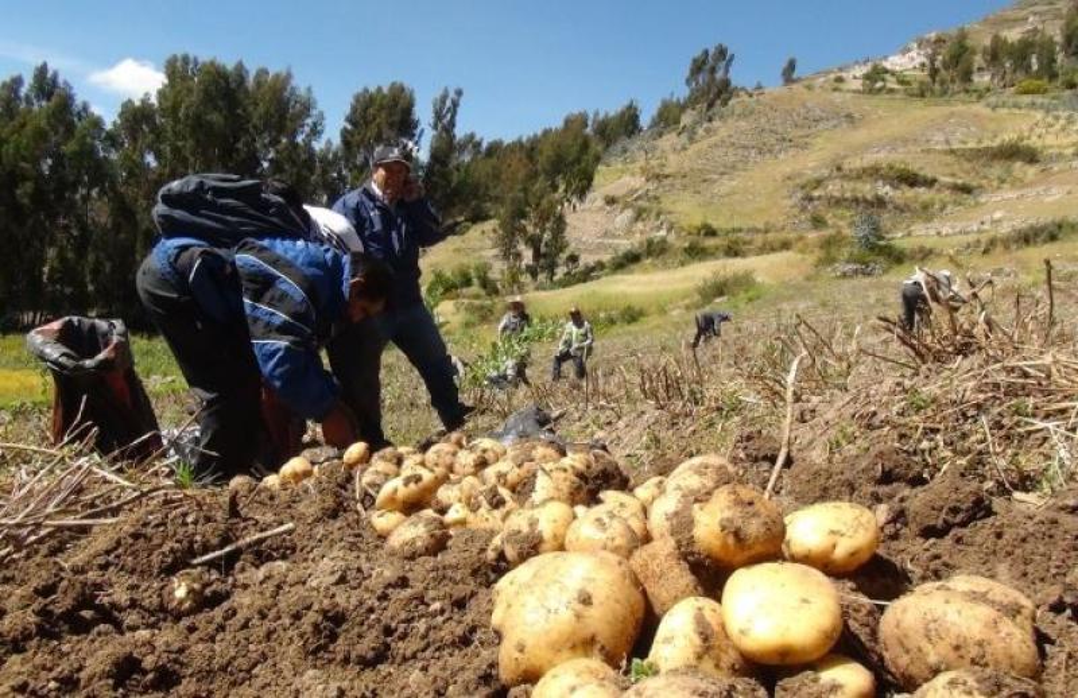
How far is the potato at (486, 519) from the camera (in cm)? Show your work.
Edges: (468, 519), (503, 522)
True span ≈ 11.2 cm
Span in pixels = √((503 − 468)² + (522 − 519)²) = 35 px
Focal length ≈ 880 px
Distance = focal length × true span ÷ span in pixels = 880 × 11.2 ÷ 35 = 281.6 cm
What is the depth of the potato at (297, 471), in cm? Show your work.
Edges: (280, 479), (310, 461)
True span ≈ 13.5 cm
Span in pixels = √((310 − 280)² + (479 − 461)²) = 35 px
Distance = focal length × true span ÷ span in pixels = 880 × 13.5 ÷ 35 = 339.4 cm
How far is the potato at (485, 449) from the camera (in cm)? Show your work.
Edges: (475, 438), (500, 459)
True span ≈ 12.0 cm
Span in pixels = √((500 − 475)² + (459 − 438)²) = 33 px
Distance = focal length × true span ÷ span in pixels = 880 × 12.0 ÷ 33 = 320.0 cm
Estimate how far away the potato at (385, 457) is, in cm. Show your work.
Edges: (373, 452), (403, 459)
True span ≈ 11.4 cm
Span in pixels = √((403 − 373)² + (459 − 452)²) = 31 px
Distance = focal length × true span ÷ span in pixels = 880 × 11.4 ÷ 31 = 323.6 cm
